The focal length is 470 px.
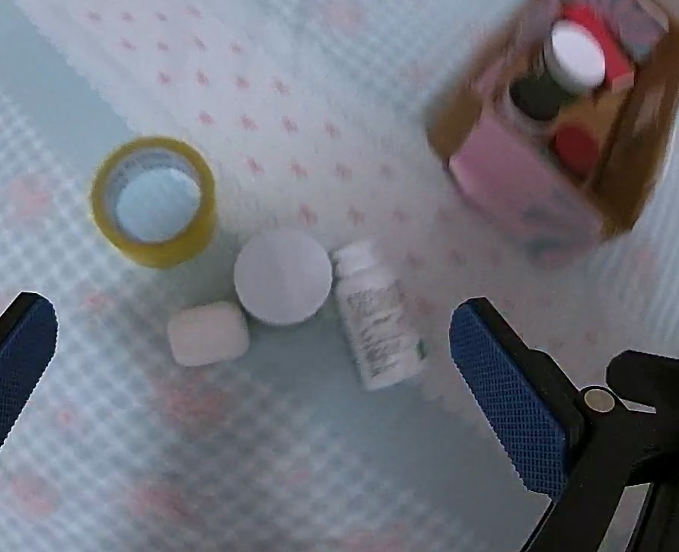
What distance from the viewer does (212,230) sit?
0.366m

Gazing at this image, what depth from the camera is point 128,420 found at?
1.086 ft

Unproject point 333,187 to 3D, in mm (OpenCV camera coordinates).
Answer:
(-5, -77, 404)

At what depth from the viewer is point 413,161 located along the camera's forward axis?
42.4 cm

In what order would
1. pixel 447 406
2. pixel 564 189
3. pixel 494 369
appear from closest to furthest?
pixel 494 369, pixel 564 189, pixel 447 406

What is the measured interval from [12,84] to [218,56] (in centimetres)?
22.1

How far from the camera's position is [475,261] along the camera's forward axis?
41.3cm

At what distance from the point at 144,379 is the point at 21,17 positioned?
0.415m

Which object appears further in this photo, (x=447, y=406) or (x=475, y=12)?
(x=475, y=12)

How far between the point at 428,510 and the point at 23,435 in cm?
33.8

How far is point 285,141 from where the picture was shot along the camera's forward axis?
1.323 ft

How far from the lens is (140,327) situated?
0.348 m

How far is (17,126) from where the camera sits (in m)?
0.353

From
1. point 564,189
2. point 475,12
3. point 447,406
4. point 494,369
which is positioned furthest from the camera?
point 475,12

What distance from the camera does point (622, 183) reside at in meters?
0.381

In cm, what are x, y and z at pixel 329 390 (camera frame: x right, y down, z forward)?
(-0.6, 9.2, 36.7)

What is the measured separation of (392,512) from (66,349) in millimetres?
298

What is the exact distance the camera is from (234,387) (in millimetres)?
353

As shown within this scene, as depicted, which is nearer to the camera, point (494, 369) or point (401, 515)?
point (494, 369)

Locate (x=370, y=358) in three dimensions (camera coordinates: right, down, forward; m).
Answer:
(0.024, 0.063, 0.350)

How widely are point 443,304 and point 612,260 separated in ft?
0.682

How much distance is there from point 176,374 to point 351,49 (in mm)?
350
